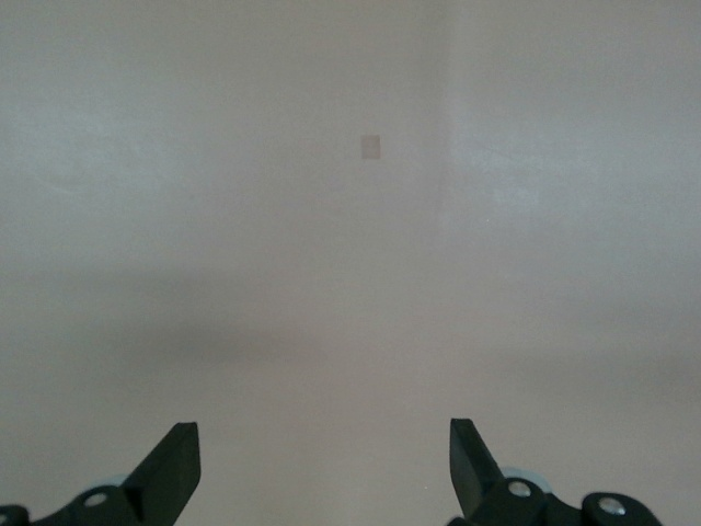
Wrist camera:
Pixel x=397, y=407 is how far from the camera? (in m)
About 0.58 m.
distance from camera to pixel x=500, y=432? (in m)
About 0.58 m.
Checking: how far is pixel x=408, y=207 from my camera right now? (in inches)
About 21 in.
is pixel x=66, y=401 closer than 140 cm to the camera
Yep.
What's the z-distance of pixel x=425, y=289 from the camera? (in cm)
About 56 cm.
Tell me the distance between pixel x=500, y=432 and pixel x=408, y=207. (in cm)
About 33 cm.
